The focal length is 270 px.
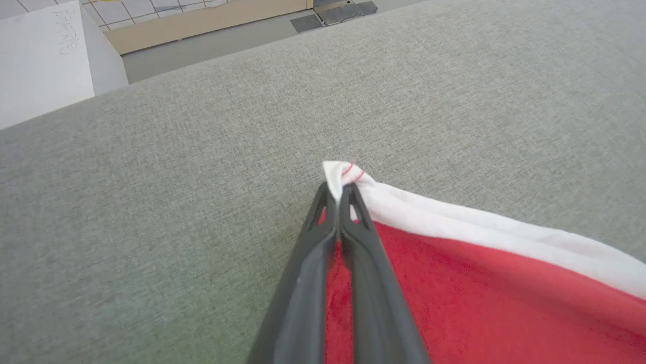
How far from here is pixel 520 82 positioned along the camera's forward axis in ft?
0.59

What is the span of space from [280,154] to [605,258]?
0.17m

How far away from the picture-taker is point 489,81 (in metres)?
0.18

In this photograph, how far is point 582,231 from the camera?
14.1 centimetres

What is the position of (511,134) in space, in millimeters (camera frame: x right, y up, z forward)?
(118, 30, 162)

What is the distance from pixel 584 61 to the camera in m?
0.20

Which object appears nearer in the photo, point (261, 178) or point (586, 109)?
point (261, 178)

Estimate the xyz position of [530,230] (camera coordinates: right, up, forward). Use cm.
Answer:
(10.1, -2.4, 12.7)

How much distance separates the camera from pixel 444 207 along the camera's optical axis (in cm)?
12.9

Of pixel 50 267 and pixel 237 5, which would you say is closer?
pixel 50 267

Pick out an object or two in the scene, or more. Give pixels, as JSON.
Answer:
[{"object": "garment", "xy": [500, 290]}, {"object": "white box", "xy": [28, 59]}]

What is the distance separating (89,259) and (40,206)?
0.04 metres

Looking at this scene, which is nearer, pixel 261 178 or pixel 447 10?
pixel 261 178

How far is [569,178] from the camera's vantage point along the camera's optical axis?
0.15 meters

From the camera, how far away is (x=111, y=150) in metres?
0.14

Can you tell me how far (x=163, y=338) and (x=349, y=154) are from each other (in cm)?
11.6

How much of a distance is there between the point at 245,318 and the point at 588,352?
0.498 feet

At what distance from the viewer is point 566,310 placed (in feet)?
0.38
